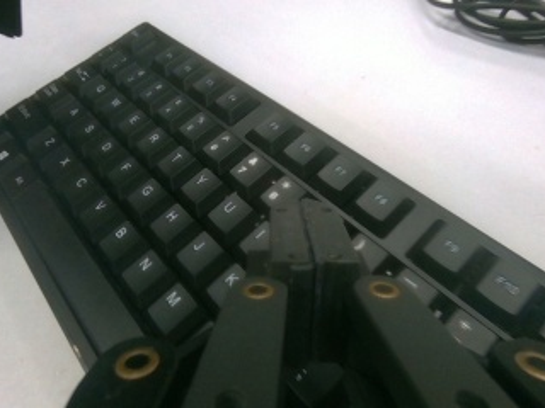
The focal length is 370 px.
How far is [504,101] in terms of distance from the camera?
0.596 feet

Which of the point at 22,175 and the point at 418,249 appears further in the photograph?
the point at 22,175

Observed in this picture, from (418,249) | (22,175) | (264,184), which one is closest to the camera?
(418,249)

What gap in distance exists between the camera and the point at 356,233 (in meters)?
0.131

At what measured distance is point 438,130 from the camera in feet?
0.583

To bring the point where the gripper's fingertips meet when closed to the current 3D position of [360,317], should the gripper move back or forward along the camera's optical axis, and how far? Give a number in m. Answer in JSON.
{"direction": "back", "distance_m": 0.047}

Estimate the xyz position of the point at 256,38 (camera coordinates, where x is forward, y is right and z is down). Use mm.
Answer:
(238, -11, -107)

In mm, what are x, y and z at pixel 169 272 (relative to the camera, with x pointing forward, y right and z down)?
(133, -37, 25)

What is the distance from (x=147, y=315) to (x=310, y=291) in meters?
0.075

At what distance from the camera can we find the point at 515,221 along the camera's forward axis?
14.7cm

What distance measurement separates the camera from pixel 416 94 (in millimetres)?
193

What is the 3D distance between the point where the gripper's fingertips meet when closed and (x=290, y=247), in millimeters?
32

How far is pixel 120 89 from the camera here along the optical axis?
0.199 metres

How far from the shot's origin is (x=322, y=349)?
78 millimetres

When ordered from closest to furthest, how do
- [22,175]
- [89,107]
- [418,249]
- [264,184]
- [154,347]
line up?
1. [154,347]
2. [418,249]
3. [264,184]
4. [22,175]
5. [89,107]

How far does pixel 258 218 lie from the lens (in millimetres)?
140

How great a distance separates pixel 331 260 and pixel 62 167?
14.8 cm

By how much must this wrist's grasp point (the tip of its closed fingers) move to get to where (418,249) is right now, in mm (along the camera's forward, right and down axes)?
(12, 42, 9)

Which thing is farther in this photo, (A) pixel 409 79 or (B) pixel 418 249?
(A) pixel 409 79

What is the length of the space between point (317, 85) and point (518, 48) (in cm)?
11.0

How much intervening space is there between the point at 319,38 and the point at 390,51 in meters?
0.045

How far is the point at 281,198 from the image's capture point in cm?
14.1

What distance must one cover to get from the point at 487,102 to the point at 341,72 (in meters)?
0.076

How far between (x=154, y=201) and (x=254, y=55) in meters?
0.126

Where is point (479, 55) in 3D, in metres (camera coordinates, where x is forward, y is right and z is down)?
(0.202, 0.112, -0.081)

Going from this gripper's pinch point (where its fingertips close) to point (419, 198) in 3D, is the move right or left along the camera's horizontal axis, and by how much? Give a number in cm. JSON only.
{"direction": "right", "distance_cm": 4.6}

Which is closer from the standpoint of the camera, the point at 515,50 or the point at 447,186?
the point at 447,186
